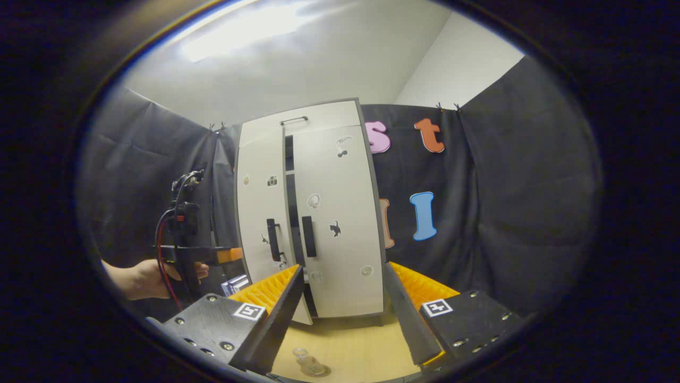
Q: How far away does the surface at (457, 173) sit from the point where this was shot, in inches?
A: about 36 in
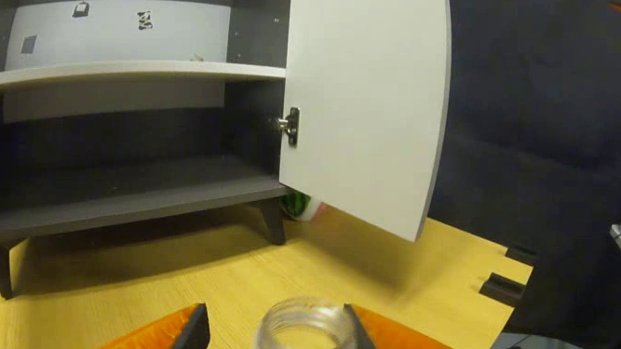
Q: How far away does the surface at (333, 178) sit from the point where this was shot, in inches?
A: about 15 in
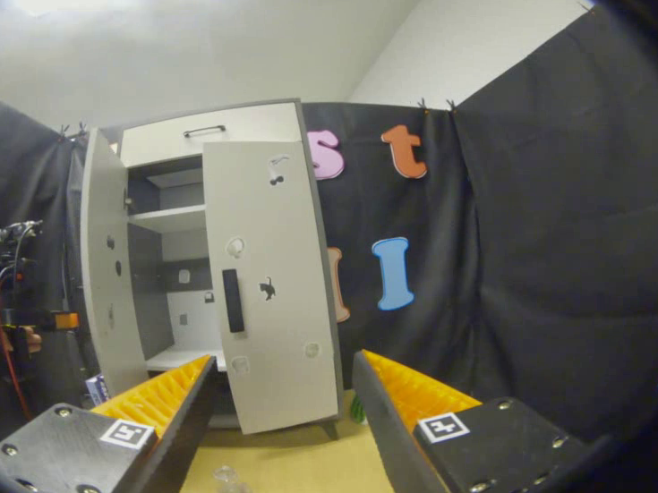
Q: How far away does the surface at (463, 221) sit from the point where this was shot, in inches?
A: about 47 in
